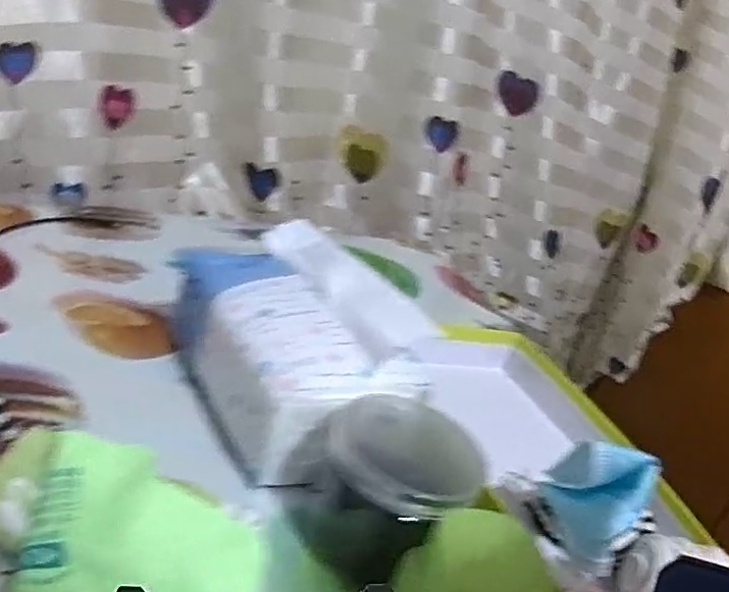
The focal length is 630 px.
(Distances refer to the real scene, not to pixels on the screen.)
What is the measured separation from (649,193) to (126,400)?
3.146 feet

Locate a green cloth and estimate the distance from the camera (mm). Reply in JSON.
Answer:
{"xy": [141, 563], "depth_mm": 183}

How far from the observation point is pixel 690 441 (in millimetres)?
1024

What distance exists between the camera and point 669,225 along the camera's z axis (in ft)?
3.20

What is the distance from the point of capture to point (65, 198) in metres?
0.61

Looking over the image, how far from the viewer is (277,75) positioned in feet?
2.24

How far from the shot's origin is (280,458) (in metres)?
0.28

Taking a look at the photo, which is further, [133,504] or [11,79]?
[11,79]

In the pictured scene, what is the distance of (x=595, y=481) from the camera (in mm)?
259

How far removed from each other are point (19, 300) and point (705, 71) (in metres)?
1.01

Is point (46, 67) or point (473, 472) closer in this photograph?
point (473, 472)

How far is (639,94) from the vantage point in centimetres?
90.3

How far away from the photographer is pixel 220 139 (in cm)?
71.2

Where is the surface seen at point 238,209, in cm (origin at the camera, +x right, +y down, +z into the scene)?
(-14.8, -10.7, 74.5)

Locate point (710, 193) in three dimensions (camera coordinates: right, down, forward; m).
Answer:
(0.574, -0.198, 0.927)

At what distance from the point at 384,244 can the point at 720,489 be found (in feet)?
2.52

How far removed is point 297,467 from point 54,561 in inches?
5.04

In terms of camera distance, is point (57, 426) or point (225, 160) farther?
point (225, 160)
